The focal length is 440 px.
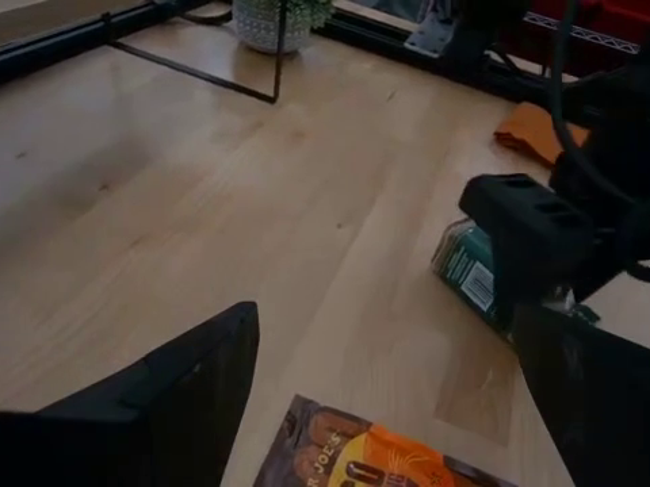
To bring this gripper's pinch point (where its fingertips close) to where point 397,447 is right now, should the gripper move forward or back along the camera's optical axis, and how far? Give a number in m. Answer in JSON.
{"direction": "forward", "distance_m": 0.107}

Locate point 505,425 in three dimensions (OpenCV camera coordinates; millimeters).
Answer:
(104, 104, 243)

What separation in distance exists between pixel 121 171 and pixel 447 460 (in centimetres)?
30.1

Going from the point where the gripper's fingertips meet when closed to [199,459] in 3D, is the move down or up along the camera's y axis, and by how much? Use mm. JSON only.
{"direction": "down", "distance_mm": 17}

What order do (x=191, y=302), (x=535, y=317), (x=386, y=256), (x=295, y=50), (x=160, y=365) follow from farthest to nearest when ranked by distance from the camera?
(x=295, y=50), (x=386, y=256), (x=191, y=302), (x=535, y=317), (x=160, y=365)

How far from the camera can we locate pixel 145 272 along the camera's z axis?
0.279 meters

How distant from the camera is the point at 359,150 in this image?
419 millimetres

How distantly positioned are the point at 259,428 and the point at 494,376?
0.477 ft

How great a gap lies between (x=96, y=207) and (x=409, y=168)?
0.263 m

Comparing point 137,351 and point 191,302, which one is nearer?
point 137,351

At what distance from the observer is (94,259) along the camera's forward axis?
0.280 m

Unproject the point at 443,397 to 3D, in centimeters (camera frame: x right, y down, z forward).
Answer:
(6.9, 8.9, 25.0)

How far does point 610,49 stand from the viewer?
163.2 cm

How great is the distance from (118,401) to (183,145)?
346 mm

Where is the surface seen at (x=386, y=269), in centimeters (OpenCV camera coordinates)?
(4.5, 1.9, 31.4)

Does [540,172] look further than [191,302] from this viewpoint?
Yes

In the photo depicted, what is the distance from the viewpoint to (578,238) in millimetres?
182

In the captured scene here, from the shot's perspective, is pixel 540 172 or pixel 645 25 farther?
pixel 645 25

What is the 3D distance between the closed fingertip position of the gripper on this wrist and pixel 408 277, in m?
0.208

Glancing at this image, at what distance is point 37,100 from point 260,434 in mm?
352

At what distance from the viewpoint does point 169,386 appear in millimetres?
66

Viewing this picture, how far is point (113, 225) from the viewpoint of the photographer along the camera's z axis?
0.993 feet

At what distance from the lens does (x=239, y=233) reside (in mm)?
317

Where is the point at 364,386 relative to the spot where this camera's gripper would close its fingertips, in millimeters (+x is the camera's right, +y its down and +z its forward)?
(7, 61, 138)

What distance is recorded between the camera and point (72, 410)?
60mm

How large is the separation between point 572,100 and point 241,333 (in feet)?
1.963

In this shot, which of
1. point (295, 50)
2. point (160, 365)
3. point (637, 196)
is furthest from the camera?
point (295, 50)
